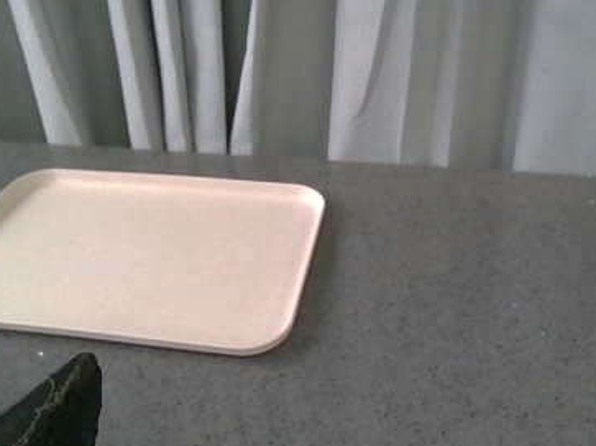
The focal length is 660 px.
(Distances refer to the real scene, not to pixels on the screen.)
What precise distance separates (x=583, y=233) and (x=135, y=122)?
1.553 feet

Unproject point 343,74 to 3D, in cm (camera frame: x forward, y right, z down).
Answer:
(63.7, 4.5, -14.5)

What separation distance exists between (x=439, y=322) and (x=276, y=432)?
15.2 cm

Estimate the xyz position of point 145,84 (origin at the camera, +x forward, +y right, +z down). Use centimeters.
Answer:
(69.5, -16.1, -14.6)

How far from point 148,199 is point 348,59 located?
0.235 metres

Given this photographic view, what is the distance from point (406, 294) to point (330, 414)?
0.135 m

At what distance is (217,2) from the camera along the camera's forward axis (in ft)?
2.051

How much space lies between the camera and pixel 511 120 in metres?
0.658

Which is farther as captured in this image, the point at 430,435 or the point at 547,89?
the point at 547,89

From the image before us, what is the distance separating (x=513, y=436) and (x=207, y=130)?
45.7 centimetres

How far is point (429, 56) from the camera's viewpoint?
61.3 cm

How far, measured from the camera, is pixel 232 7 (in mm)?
638

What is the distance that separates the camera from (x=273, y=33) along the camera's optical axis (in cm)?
64.2

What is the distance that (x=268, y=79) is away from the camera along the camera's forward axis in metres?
0.671

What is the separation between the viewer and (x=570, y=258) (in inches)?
21.31

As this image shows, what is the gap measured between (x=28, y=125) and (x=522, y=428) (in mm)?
644

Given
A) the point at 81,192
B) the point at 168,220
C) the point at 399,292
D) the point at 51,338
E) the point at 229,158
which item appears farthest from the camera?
the point at 229,158

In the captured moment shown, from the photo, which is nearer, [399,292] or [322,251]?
[399,292]

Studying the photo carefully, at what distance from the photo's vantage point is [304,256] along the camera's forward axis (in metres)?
0.536

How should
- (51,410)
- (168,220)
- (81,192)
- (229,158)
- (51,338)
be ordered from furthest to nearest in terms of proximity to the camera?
(229,158) → (81,192) → (168,220) → (51,338) → (51,410)

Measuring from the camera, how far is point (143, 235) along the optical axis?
0.584 m

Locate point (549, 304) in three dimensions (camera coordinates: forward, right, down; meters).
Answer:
(0.490, 0.191, 0.062)
